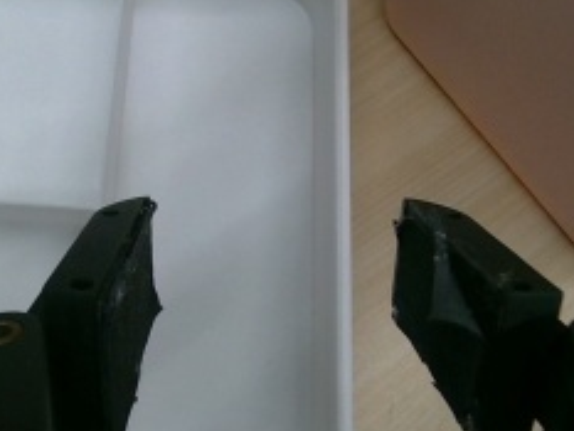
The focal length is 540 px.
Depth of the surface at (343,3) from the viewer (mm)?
195 mm

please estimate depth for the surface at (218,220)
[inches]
7.7 in

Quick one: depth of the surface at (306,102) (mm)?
213 mm

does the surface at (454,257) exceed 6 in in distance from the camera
No

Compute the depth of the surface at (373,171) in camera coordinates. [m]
0.211 m

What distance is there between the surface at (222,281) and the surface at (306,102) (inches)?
3.1 in

